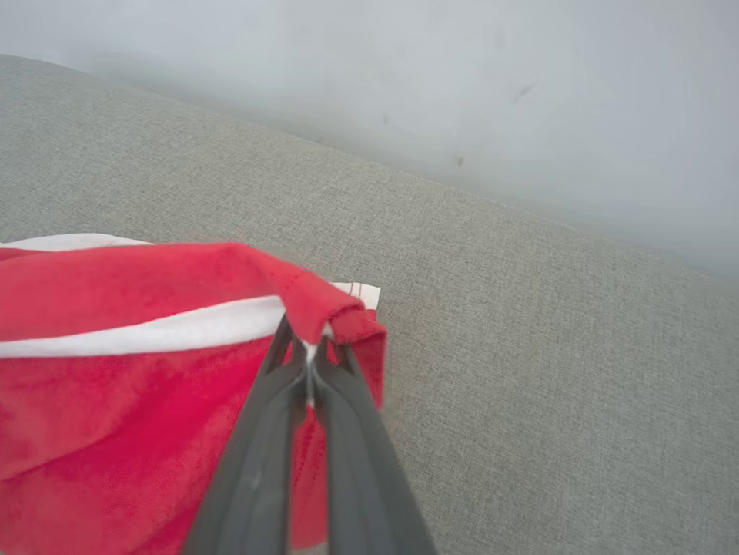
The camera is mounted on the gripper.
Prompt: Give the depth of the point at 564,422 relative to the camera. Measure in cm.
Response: 19.8 centimeters

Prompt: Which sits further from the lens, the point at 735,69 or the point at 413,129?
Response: the point at 413,129

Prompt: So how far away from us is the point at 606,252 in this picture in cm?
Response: 26.5 centimeters

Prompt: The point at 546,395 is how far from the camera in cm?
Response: 20.4 centimeters

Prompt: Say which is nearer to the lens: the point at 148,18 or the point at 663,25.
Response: the point at 663,25

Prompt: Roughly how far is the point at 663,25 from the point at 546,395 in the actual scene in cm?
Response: 25.3 centimeters

